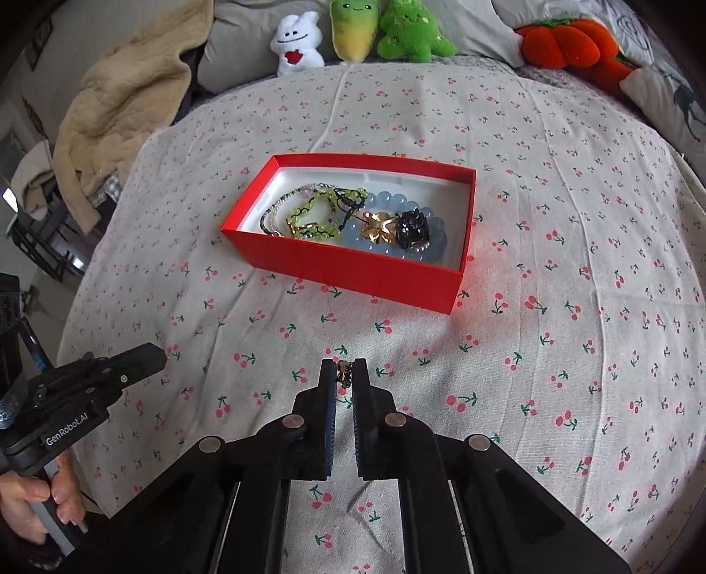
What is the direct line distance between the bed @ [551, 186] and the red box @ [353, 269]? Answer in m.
0.23 metres.

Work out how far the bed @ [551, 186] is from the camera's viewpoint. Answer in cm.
20 centimetres.

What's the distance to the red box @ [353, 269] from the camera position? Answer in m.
0.18 metres.

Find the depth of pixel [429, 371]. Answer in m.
0.16 metres.

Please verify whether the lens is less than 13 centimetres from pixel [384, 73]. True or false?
False.

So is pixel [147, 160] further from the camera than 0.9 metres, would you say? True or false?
False.

